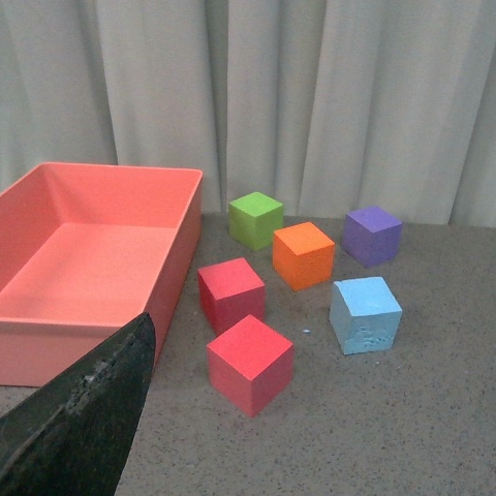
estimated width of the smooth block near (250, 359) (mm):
80
